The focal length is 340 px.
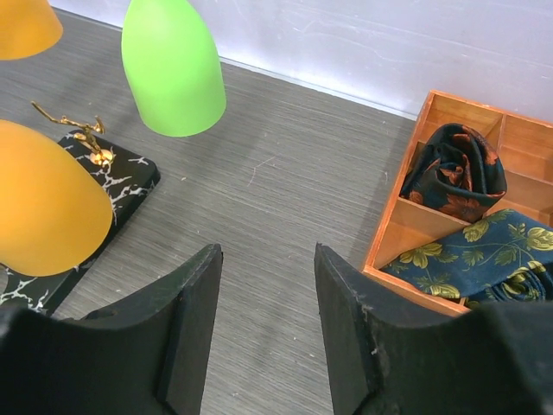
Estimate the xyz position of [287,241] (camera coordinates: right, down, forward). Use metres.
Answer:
(0.017, 0.033, 0.370)

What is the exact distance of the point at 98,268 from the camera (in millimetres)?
359

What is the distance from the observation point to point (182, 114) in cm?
28.0

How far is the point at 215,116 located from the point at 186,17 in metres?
0.08

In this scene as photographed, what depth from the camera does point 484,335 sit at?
3.7 centimetres

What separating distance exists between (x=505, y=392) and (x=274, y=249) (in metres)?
0.33

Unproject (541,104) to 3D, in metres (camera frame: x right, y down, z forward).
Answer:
(0.314, -0.125, 0.391)

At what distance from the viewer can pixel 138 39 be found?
0.24 meters

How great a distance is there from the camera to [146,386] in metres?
0.07

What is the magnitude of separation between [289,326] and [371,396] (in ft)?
0.87

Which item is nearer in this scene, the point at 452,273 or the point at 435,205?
the point at 452,273

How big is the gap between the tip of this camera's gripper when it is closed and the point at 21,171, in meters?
0.14

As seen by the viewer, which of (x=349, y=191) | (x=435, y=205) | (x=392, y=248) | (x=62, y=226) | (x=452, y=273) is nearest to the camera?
(x=62, y=226)

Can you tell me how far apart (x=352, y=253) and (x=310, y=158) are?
133 millimetres

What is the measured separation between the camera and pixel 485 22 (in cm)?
35.2

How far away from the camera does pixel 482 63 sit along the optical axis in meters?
0.38

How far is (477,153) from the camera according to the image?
0.32 meters

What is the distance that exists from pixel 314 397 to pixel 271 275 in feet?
0.39

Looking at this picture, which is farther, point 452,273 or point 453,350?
point 452,273

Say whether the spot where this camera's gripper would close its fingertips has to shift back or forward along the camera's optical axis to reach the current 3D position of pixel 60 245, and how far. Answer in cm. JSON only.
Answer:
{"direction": "forward", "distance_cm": 7.3}

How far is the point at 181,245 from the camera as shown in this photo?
1.213ft

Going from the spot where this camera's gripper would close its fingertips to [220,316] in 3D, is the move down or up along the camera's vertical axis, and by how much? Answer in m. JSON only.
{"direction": "down", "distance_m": 0.085}

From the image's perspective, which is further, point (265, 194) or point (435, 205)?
point (265, 194)

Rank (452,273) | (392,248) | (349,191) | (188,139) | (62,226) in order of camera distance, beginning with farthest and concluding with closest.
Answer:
(188,139), (349,191), (392,248), (452,273), (62,226)

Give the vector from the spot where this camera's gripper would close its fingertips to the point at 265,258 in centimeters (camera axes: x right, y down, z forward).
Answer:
(-0.4, 3.2, 21.2)

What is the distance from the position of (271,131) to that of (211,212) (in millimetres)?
139

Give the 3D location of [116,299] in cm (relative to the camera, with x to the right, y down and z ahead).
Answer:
(-15.8, 8.9, 34.2)
